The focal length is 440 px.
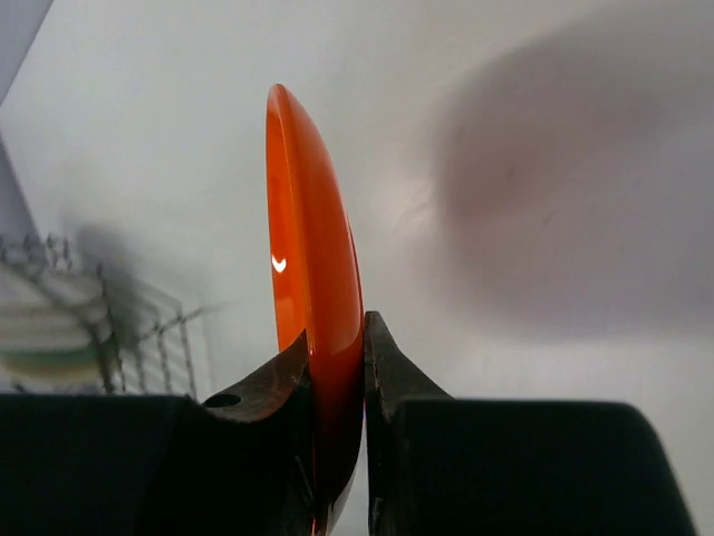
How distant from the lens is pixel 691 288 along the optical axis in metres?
0.188

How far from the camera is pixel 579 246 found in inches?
8.34

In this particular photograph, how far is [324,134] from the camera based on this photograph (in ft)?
0.957

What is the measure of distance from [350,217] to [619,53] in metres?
0.174

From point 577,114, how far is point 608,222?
0.169ft

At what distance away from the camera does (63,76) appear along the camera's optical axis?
518 mm

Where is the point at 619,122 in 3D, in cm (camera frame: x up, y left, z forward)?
(6.2, -10.9, 18.8)

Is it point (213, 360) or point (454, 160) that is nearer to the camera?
point (454, 160)

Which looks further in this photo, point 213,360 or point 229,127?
point 213,360

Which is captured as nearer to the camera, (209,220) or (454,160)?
(454,160)

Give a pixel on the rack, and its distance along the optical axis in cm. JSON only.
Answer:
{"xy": [145, 335], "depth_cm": 56.7}

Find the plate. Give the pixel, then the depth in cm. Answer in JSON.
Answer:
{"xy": [312, 279], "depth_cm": 10.5}

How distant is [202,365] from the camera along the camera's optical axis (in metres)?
0.495

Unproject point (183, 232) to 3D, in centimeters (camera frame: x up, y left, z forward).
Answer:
(3.2, 18.5, 43.9)

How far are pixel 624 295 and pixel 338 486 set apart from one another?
0.168 meters

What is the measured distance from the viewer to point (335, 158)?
0.955 ft

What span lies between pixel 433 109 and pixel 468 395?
0.573 feet

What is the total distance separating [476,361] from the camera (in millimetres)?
266

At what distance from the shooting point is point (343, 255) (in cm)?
11.2
